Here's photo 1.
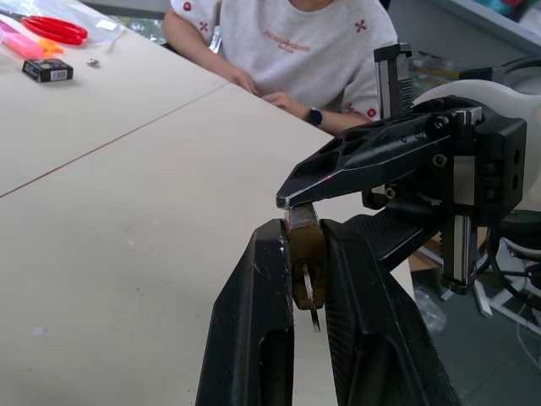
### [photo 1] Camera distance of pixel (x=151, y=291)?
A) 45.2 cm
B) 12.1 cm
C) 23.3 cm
C

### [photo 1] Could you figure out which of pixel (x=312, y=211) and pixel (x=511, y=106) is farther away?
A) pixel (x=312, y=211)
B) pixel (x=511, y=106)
B

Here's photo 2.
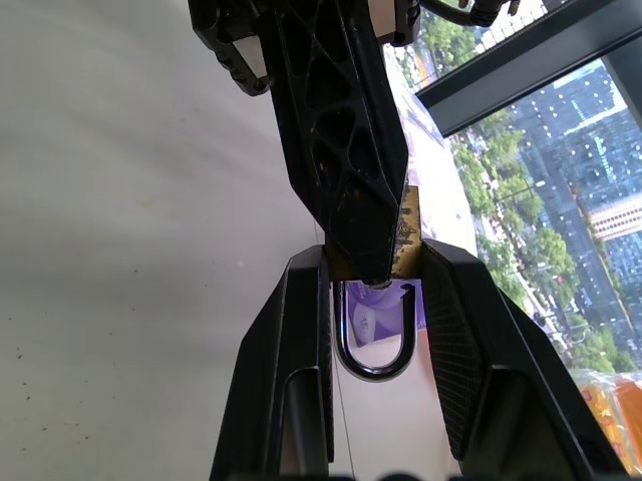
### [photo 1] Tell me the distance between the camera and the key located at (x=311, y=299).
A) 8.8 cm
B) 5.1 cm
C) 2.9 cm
A

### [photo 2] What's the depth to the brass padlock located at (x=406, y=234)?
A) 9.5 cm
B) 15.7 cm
A

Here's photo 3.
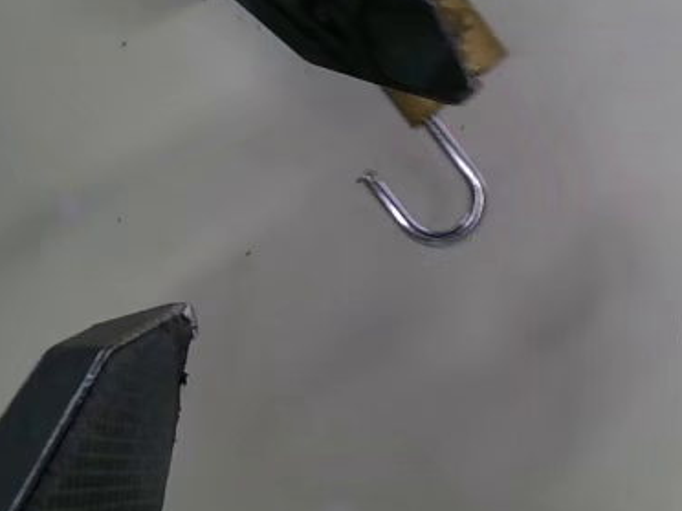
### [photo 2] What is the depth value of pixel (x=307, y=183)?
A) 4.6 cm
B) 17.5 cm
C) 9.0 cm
C

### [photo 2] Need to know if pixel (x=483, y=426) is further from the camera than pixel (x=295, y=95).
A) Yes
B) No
B

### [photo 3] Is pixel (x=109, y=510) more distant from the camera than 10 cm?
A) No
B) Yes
A

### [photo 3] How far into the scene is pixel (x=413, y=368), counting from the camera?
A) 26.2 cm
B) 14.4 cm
B

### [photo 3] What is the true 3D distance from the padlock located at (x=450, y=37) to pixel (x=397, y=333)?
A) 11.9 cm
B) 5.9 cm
B

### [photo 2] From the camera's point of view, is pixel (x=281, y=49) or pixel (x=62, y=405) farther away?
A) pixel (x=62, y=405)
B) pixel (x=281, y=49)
A

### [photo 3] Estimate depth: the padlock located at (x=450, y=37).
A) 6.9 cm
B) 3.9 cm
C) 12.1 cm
C

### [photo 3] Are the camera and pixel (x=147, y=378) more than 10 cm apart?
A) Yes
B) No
B

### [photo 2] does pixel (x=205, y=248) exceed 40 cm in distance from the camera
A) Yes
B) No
B

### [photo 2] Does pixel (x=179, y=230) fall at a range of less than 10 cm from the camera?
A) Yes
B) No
B

